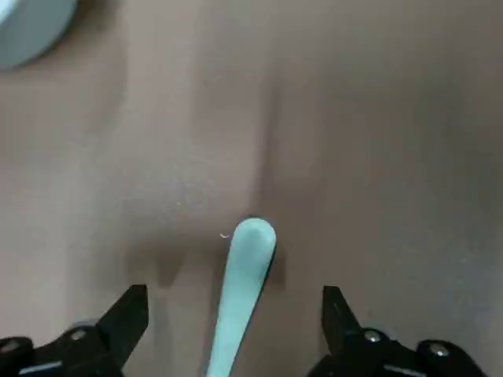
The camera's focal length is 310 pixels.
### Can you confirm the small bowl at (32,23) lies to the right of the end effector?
No

